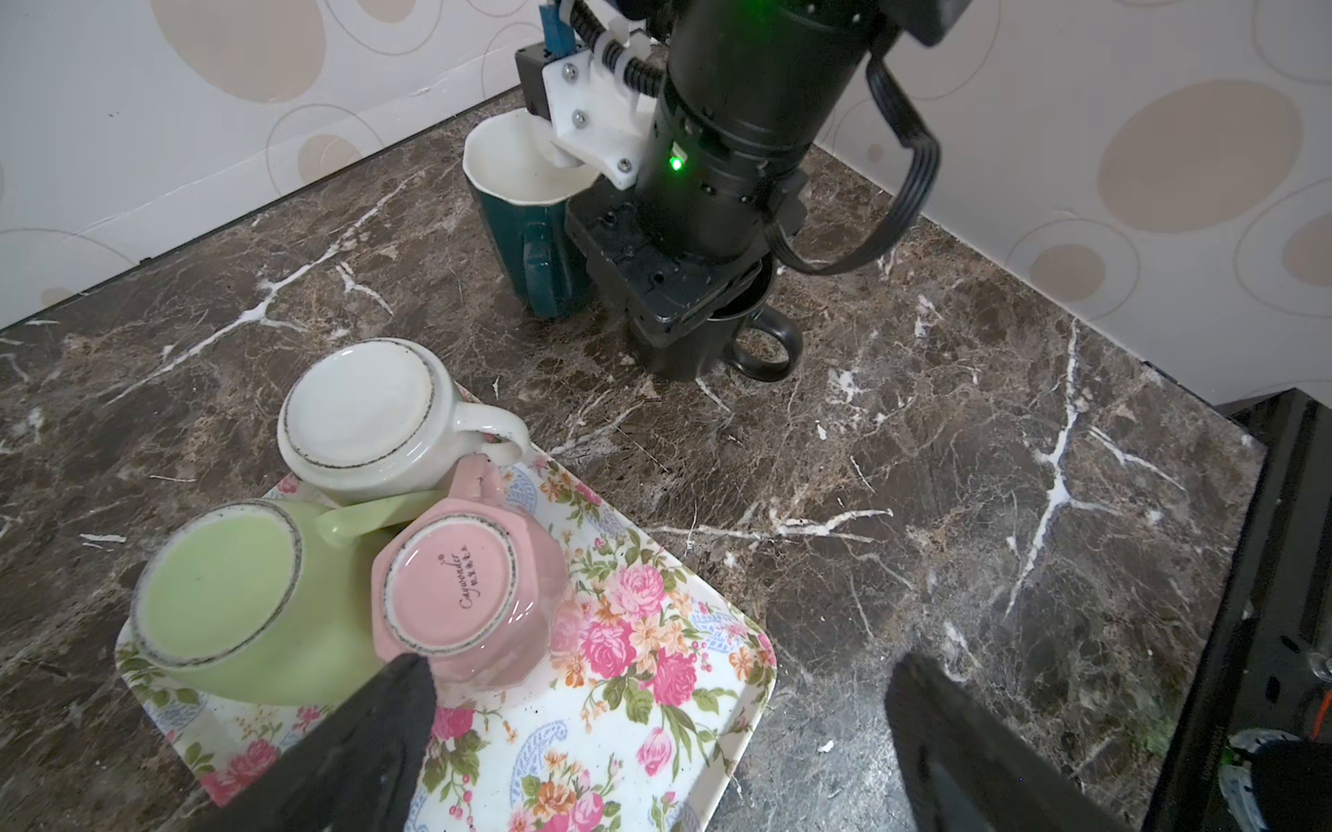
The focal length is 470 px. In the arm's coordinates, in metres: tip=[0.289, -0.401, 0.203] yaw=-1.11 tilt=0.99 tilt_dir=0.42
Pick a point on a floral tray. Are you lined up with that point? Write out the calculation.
Floral tray: pixel (649, 721)
Spot straight below the gripper: (638, 692)
Gap right in the picture ≈ 0.006 m
Gap up in the picture ≈ -0.013 m
Picture right, in the arm's axes = (cos(yaw), sin(yaw)) = (cos(-1.11), sin(-1.11)) = (0.445, -0.896)
Picture up, in the arm's axes = (-sin(yaw), cos(yaw)) = (0.896, 0.445)
Move = gap right × picture right + gap up × picture up = 0.006 × (0.445, -0.896) + (-0.013) × (0.896, 0.445) = (-0.009, -0.011) m
Target = tip + move = (0.289, -0.401) + (-0.009, -0.011) = (0.280, -0.412) m
Length of the move = √((-0.009)² + (-0.011)²) = 0.014 m
Lined up (within 0.02 m)? 0.014 < 0.02, so yes
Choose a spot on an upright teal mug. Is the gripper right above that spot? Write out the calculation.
Upright teal mug: pixel (519, 217)
Spot straight below the gripper: (638, 692)
Gap right in the picture ≈ -0.076 m
Gap up in the picture ≈ 0.221 m
Picture right, in the arm's axes = (cos(yaw), sin(yaw)) = (cos(-1.11), sin(-1.11)) = (0.445, -0.896)
Picture up, in the arm's axes = (-sin(yaw), cos(yaw)) = (0.896, 0.445)
Move = gap right × picture right + gap up × picture up = -0.076 × (0.445, -0.896) + 0.221 × (0.896, 0.445) = (0.164, 0.166) m
Target = tip + move = (0.289, -0.401) + (0.164, 0.166) = (0.453, -0.235) m
Length of the move = √(0.164² + 0.166²) = 0.233 m
Lined up (within 0.02 m)? 0.233 ≥ 0.02, so no
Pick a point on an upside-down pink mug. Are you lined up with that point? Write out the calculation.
Upside-down pink mug: pixel (461, 591)
Spot straight below the gripper: (638, 692)
Gap right in the picture ≈ -0.069 m
Gap up in the picture ≈ 0.029 m
Picture right, in the arm's axes = (cos(yaw), sin(yaw)) = (cos(-1.11), sin(-1.11)) = (0.445, -0.896)
Picture up, in the arm's axes = (-sin(yaw), cos(yaw)) = (0.896, 0.445)
Move = gap right × picture right + gap up × picture up = -0.069 × (0.445, -0.896) + 0.029 × (0.896, 0.445) = (-0.005, 0.075) m
Target = tip + move = (0.289, -0.401) + (-0.005, 0.075) = (0.284, -0.326) m
Length of the move = √((-0.005)² + 0.075²) = 0.075 m
Lined up (within 0.02 m)? 0.075 ≥ 0.02, so no
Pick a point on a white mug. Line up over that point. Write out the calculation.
White mug: pixel (360, 417)
Spot straight below the gripper: (638, 692)
Gap right in the picture ≈ -0.141 m
Gap up in the picture ≈ 0.109 m
Picture right, in the arm's axes = (cos(yaw), sin(yaw)) = (cos(-1.11), sin(-1.11)) = (0.445, -0.896)
Picture up, in the arm's axes = (-sin(yaw), cos(yaw)) = (0.896, 0.445)
Move = gap right × picture right + gap up × picture up = -0.141 × (0.445, -0.896) + 0.109 × (0.896, 0.445) = (0.035, 0.175) m
Target = tip + move = (0.289, -0.401) + (0.035, 0.175) = (0.324, -0.226) m
Length of the move = √(0.035² + 0.175²) = 0.178 m
Lined up already (within 0.02 m)? 0.178 ≥ 0.02, so no
